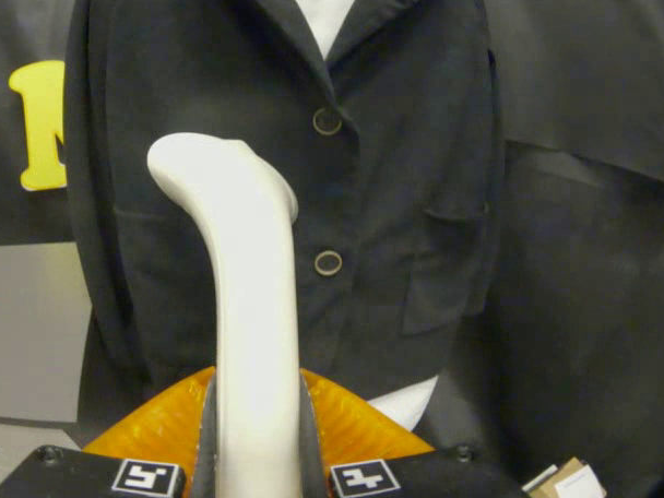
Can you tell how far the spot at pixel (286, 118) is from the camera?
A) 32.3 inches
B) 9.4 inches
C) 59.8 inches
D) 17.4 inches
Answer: B
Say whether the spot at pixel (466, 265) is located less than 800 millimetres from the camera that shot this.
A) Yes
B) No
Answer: A
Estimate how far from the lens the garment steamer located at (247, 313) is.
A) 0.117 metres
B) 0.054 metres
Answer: A
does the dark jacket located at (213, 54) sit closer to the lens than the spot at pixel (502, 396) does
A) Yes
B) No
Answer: A
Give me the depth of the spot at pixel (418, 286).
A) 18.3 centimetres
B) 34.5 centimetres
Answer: B
